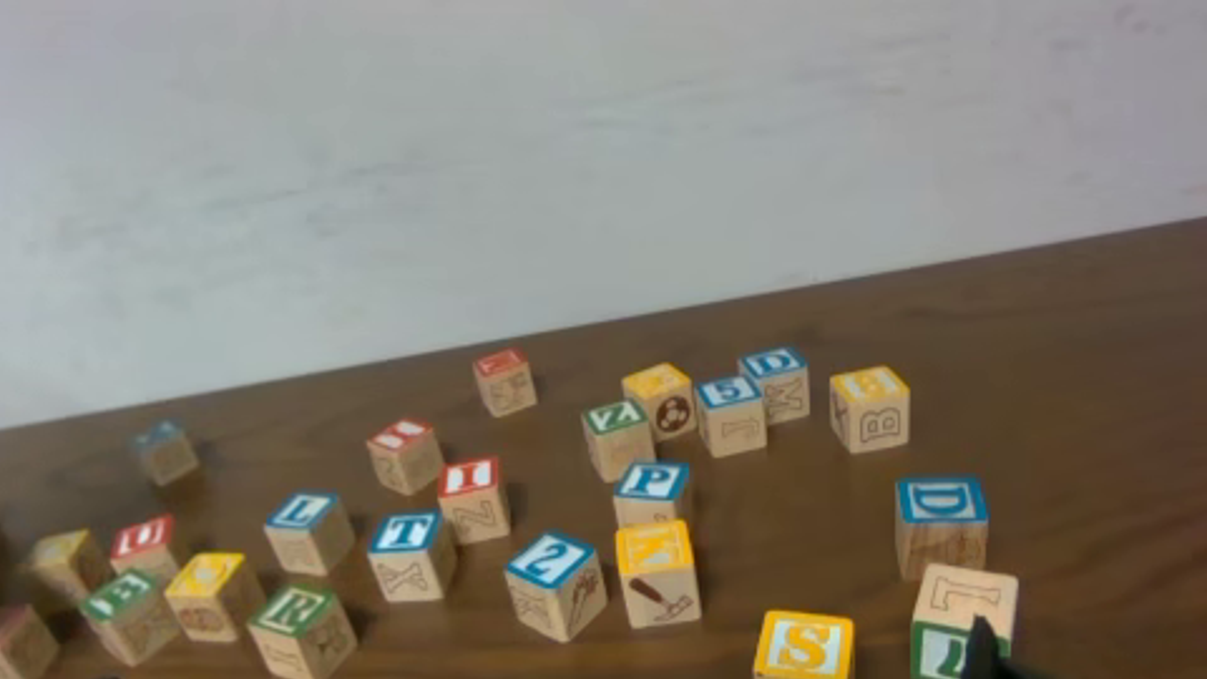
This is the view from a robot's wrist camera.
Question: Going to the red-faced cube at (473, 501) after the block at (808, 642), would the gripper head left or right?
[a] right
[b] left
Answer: [b]

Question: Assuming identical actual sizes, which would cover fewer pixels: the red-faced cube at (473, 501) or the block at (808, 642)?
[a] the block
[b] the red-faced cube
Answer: [b]

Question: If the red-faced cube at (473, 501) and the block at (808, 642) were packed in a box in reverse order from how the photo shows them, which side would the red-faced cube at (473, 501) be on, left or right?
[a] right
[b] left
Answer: [a]

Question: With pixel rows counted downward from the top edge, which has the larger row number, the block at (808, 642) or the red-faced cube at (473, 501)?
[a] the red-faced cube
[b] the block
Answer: [b]

